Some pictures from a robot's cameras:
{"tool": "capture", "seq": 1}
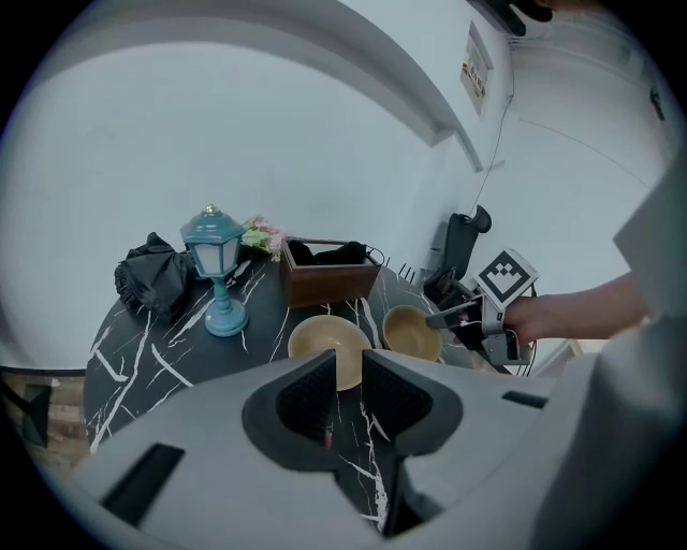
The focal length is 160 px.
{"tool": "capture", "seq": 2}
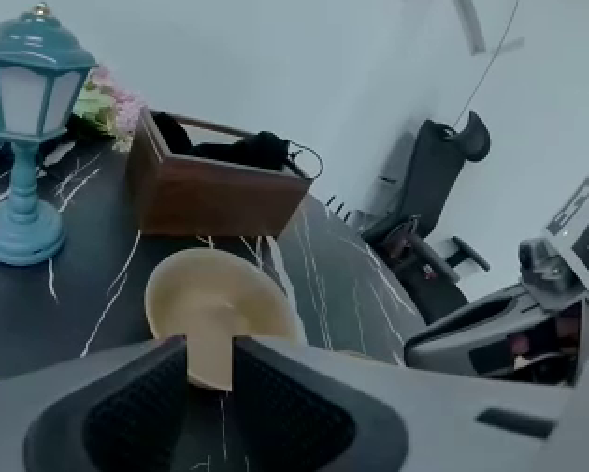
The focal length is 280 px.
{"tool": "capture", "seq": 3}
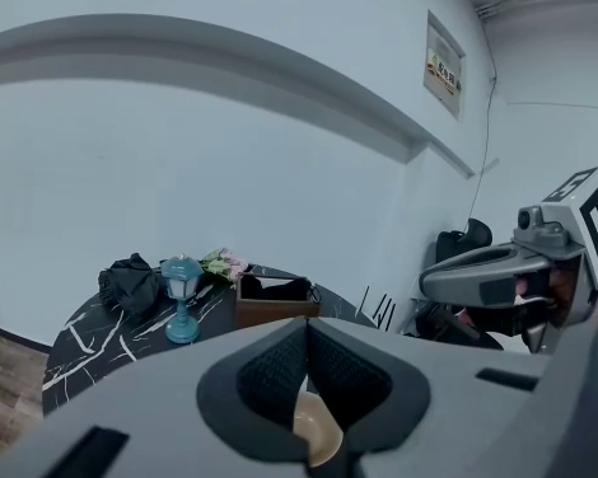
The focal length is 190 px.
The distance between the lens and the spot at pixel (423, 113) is 684 mm.
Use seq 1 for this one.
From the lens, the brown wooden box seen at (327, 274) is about 299 mm away.
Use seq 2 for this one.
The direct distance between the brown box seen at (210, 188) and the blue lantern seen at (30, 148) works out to 168 mm.
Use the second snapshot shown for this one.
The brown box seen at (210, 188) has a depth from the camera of 269 mm.
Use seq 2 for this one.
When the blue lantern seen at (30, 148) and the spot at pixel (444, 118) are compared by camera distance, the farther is the spot at pixel (444, 118).
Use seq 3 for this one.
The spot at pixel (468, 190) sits 1117 mm from the camera.
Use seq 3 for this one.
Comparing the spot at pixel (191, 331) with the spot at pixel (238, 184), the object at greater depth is the spot at pixel (238, 184).
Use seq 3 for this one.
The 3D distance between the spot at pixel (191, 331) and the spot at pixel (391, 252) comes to 1021 mm.
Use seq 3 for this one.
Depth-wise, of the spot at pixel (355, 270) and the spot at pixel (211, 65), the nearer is the spot at pixel (211, 65).
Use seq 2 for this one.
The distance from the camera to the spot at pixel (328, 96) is 864 mm.
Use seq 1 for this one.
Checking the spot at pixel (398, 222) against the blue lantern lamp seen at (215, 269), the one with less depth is the blue lantern lamp seen at (215, 269).
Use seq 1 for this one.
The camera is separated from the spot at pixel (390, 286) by 490 mm.
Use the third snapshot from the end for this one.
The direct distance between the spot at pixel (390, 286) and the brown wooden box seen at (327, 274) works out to 261 mm.
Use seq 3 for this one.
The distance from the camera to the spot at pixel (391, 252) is 1036 mm.
